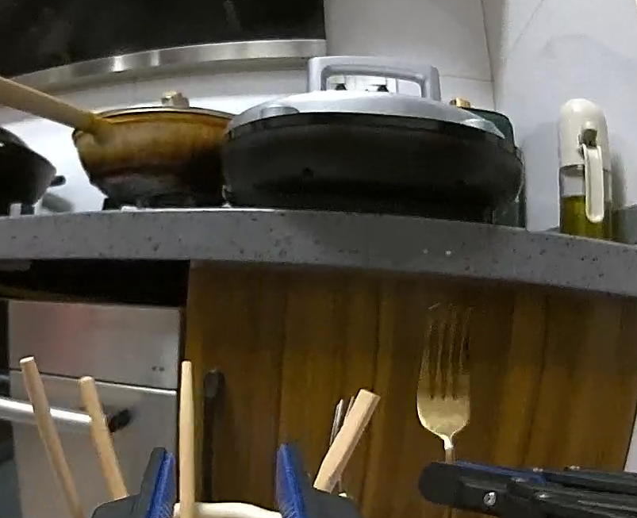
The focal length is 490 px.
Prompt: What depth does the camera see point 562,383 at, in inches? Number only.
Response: 15.5

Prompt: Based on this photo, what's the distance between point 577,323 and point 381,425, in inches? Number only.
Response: 8.0

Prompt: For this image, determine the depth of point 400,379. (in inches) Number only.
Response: 16.1

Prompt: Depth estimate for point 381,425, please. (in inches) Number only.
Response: 16.0

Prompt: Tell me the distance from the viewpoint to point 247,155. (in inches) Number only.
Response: 15.8

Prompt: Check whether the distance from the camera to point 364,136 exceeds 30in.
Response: no

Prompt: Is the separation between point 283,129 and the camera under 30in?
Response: yes

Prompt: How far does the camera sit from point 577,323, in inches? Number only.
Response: 15.6

